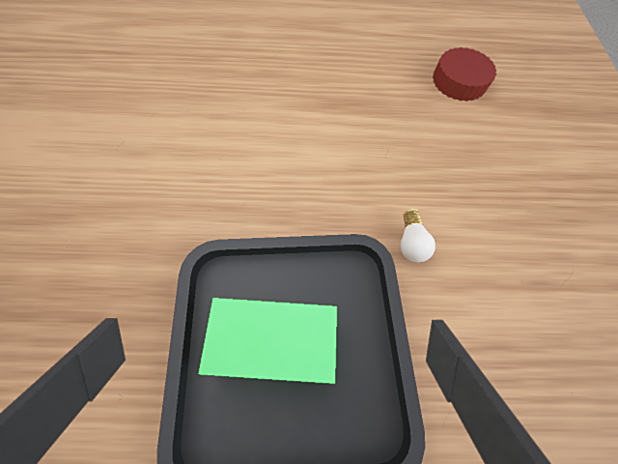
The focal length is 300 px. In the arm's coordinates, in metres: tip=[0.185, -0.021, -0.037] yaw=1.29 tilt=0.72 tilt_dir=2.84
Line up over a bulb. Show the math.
Bulb: at (416, 238)
Spot straight below the gripper: (283, 348)
Error right in the image: about 0.086 m
Error up in the image: about 0.070 m
Image right, in the arm's axes = (cos(yaw), sin(yaw)) = (cos(1.29), sin(1.29)) = (0.277, 0.961)
Image up, in the arm's axes = (-sin(yaw), cos(yaw)) = (-0.961, 0.277)
Move = error right * image right + error up * image up = 0.086 * (0.277, 0.961) + 0.070 * (-0.961, 0.277) = (-0.043, 0.102) m
Goal = tip + move = (0.185, -0.021) + (-0.043, 0.102) = (0.142, 0.081) m
Distance to move = sqrt((-0.043)^2 + 0.102^2) = 0.111 m
Lined up already (within 0.02 m)? 0.111 >= 0.02, so no
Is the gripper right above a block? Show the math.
Block: at (270, 340)
Spot straight below the gripper: (283, 348)
Error right in the image: about -0.006 m
Error up in the image: about 0.004 m
Image right, in the arm's axes = (cos(yaw), sin(yaw)) = (cos(1.29), sin(1.29)) = (0.277, 0.961)
Image up, in the arm's axes = (-sin(yaw), cos(yaw)) = (-0.961, 0.277)
Move = error right * image right + error up * image up = -0.006 * (0.277, 0.961) + 0.004 * (-0.961, 0.277) = (-0.006, -0.005) m
Goal = tip + move = (0.185, -0.021) + (-0.006, -0.005) = (0.179, -0.026) m
Distance to move = sqrt((-0.006)^2 + (-0.005)^2) = 0.008 m
Lined up (within 0.02 m)? 0.008 < 0.02, so yes
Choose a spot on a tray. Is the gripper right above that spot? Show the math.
Tray: at (288, 410)
Spot straight below the gripper: (283, 348)
Error right in the image: about 0.002 m
Error up in the image: about -0.032 m
Image right, in the arm's axes = (cos(yaw), sin(yaw)) = (cos(1.29), sin(1.29)) = (0.277, 0.961)
Image up, in the arm's axes = (-sin(yaw), cos(yaw)) = (-0.961, 0.277)
Move = error right * image right + error up * image up = 0.002 * (0.277, 0.961) + (-0.032) * (-0.961, 0.277) = (0.031, -0.007) m
Goal = tip + move = (0.185, -0.021) + (0.031, -0.007) = (0.216, -0.028) m
Distance to move = sqrt(0.031^2 + (-0.007)^2) = 0.032 m
Lined up (within 0.02 m)? 0.032 >= 0.02, so no
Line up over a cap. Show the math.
Cap: at (463, 73)
Spot straight below the gripper: (283, 348)
Error right in the image: about 0.157 m
Error up in the image: about 0.237 m
Image right, in the arm's axes = (cos(yaw), sin(yaw)) = (cos(1.29), sin(1.29)) = (0.277, 0.961)
Image up, in the arm's axes = (-sin(yaw), cos(yaw)) = (-0.961, 0.277)
Move = error right * image right + error up * image up = 0.157 * (0.277, 0.961) + 0.237 * (-0.961, 0.277) = (-0.184, 0.217) m
Goal = tip + move = (0.185, -0.021) + (-0.184, 0.217) = (0.001, 0.196) m
Distance to move = sqrt((-0.184)^2 + 0.217^2) = 0.285 m
Lined up already (within 0.02 m)? 0.285 >= 0.02, so no
